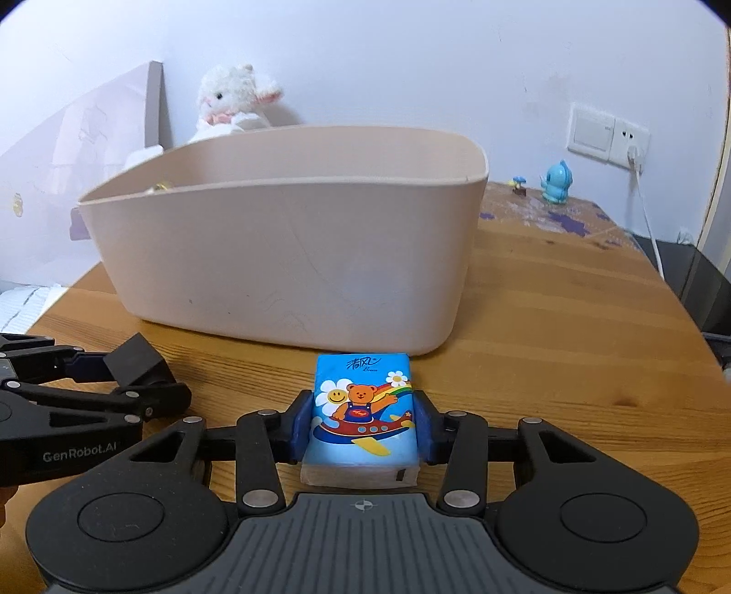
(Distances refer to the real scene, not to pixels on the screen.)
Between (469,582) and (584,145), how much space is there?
2.143 ft

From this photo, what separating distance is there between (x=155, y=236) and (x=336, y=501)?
0.600 ft

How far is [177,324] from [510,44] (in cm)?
60.4

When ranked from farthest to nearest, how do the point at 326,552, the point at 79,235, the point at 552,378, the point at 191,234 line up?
the point at 79,235, the point at 552,378, the point at 191,234, the point at 326,552

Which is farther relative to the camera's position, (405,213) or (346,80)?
(346,80)

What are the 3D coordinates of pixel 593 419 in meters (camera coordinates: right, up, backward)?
(0.144, -0.062, -0.174)

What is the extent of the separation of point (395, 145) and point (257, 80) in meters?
0.326

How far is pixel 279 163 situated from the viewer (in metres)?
0.326

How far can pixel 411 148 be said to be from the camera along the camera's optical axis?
0.974ft

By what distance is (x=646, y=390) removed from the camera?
0.185 meters

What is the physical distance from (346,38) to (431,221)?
0.511 metres

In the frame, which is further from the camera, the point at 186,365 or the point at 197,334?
the point at 197,334

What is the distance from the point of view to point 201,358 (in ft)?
0.729

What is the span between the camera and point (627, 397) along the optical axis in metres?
0.183

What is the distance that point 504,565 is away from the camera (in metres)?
0.039

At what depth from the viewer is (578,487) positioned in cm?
5.4

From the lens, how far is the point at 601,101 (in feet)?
1.282

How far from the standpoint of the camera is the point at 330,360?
14.8 centimetres

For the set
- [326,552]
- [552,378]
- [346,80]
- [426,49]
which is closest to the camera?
[326,552]

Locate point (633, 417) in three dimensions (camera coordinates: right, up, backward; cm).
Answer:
(17.9, -6.5, -17.0)

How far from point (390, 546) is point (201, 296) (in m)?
0.194

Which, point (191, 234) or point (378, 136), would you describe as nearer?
point (191, 234)

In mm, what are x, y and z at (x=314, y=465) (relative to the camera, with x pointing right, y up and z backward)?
(-18, -50, -110)
